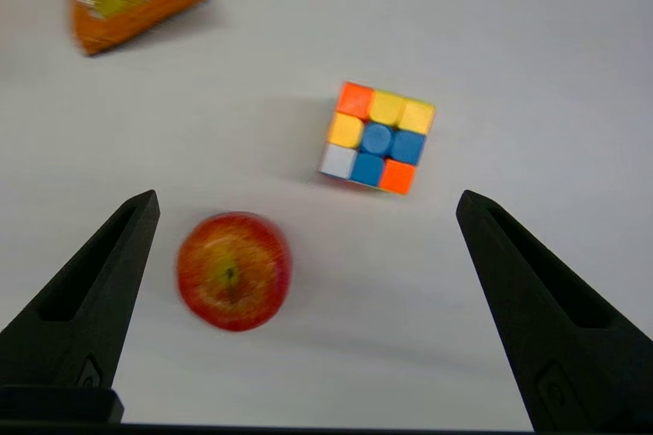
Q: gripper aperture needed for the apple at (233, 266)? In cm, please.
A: About 8 cm, judging by the image.
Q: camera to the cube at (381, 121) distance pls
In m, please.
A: Maybe 0.25 m.
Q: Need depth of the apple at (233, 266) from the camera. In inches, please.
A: It's roughly 10 in from the lens.
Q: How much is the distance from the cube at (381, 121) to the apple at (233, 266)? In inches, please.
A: Estimated: 5 in.
